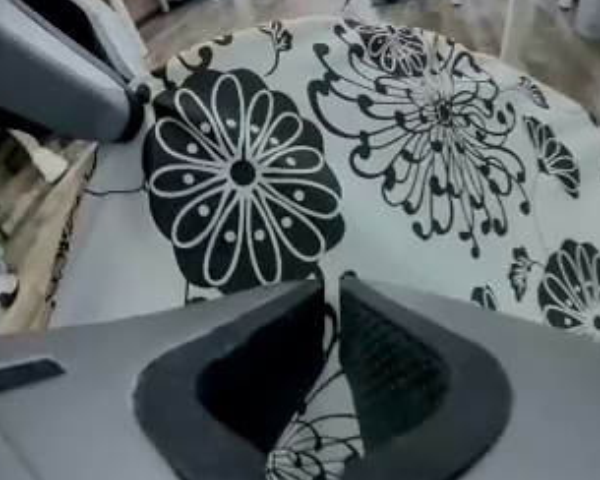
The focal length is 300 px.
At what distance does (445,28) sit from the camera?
1.10 m

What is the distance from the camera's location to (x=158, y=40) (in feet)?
6.29

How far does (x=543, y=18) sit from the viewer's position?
95.8 cm

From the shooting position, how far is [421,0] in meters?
1.32

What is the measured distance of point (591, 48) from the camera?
77.2 cm

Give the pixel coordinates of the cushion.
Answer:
(449, 128)

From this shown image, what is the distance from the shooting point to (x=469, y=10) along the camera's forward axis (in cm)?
115.1

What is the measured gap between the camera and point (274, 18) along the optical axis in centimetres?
162.8
